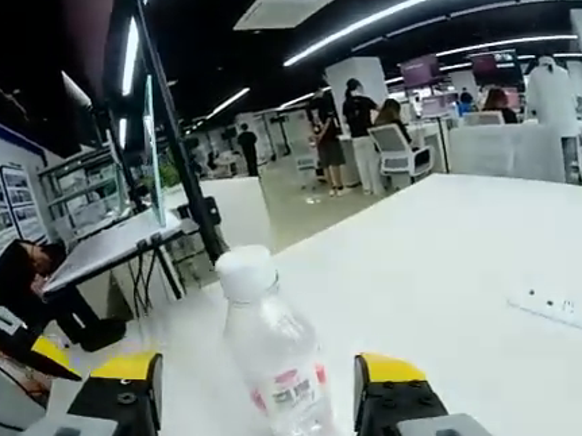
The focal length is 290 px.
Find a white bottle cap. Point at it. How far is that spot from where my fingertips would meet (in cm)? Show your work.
Where the fingertips would meet: at (278, 348), depth ≈ 12.8 cm
White bottle cap: at (246, 269), depth ≈ 14.8 cm
Ahead = object depth - fingertip depth = 14.8 - 12.8 = 2.0 cm
Right of the fingertips ≈ -1.6 cm
Down from the fingertips ≈ -3.6 cm
Straight-line distance = sqrt(ahead^2 + right^2 + down^2) = sqrt(2.0^2 + (-1.6)^2 + (-3.6)^2) = 4.4 cm
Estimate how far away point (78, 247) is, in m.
0.59
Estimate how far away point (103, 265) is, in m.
0.40
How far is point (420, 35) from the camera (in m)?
3.55
